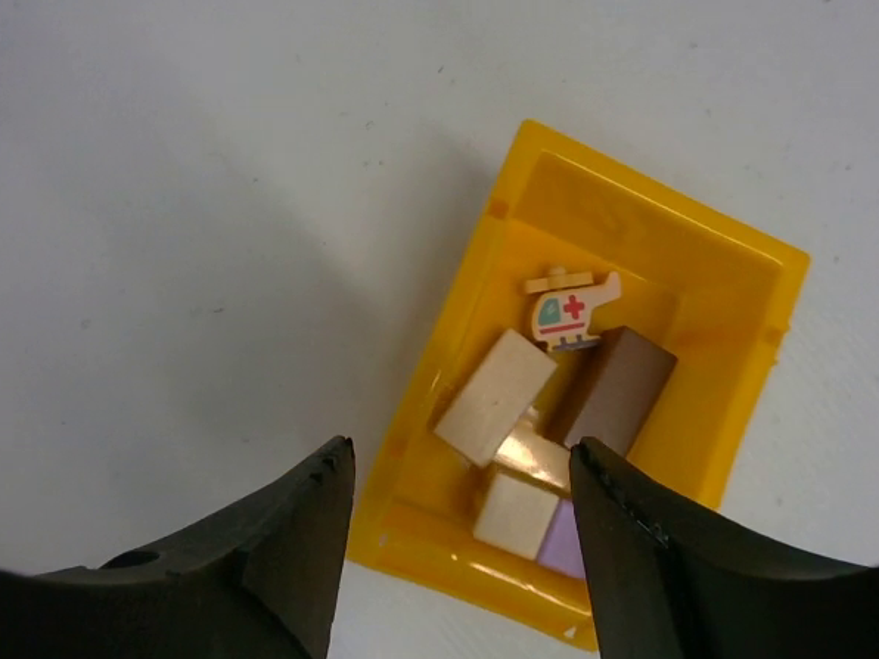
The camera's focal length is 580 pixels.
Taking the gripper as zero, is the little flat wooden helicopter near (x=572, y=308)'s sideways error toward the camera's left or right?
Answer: right
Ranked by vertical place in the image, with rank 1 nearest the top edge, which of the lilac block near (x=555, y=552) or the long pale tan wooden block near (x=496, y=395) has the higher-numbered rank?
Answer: the lilac block
